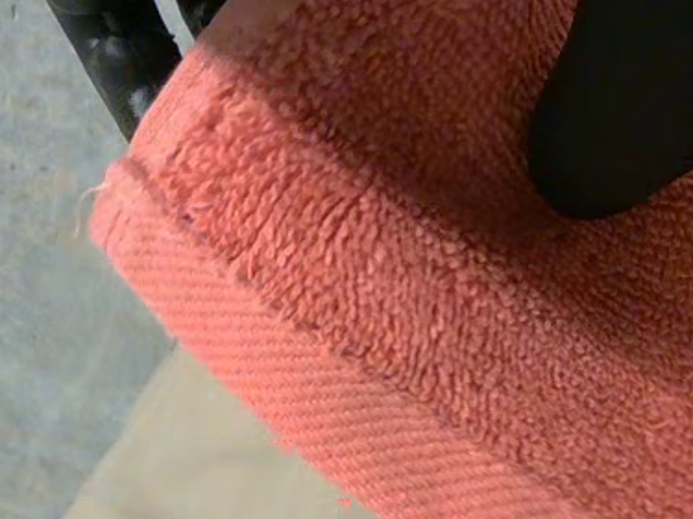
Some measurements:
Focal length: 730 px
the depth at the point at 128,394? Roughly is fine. around 59 cm
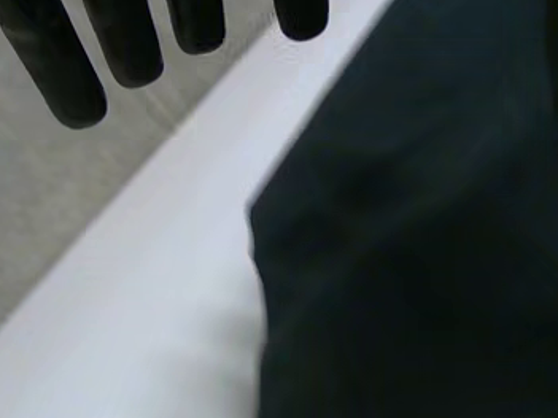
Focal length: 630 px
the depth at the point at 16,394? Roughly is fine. around 37 cm
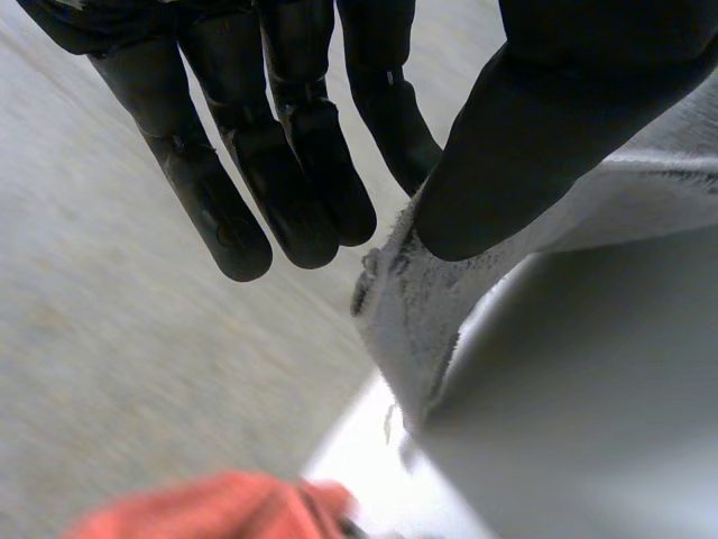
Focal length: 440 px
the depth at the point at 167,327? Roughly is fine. around 55 cm
